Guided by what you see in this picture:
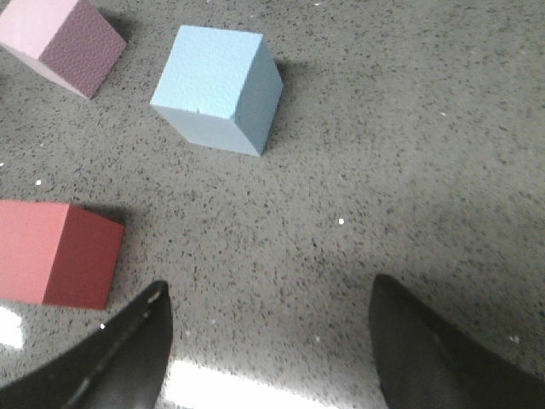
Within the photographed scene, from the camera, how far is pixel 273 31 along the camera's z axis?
33.3 centimetres

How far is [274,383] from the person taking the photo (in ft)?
0.838

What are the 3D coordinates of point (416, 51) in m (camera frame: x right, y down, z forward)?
(0.104, -0.101, 0.298)

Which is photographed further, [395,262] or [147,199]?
[147,199]

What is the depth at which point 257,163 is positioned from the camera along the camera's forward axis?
30.2cm

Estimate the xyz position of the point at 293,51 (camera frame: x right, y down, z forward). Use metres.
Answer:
(0.018, -0.110, 0.323)

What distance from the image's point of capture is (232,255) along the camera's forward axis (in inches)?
11.27

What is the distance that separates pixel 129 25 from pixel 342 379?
331mm

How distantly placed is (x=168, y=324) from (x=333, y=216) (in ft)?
0.591

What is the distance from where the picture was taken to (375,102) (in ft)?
0.964

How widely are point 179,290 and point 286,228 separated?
0.279 ft

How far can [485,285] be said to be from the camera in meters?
0.243

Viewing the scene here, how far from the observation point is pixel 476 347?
0.080 metres

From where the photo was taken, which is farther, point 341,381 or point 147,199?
point 147,199

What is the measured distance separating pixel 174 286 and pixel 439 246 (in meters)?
0.175

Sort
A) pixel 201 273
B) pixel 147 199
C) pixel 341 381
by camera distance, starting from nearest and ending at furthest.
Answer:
pixel 341 381, pixel 201 273, pixel 147 199

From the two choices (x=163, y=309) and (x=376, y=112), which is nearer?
(x=163, y=309)

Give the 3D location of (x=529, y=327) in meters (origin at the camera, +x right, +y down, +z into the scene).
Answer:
(0.142, 0.073, 0.232)

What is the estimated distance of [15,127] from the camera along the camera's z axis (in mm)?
371

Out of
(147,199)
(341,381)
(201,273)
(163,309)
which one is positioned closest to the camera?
(163,309)

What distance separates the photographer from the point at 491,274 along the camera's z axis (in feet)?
0.800

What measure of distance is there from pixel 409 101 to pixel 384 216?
83 millimetres

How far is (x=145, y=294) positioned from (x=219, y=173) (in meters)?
0.208
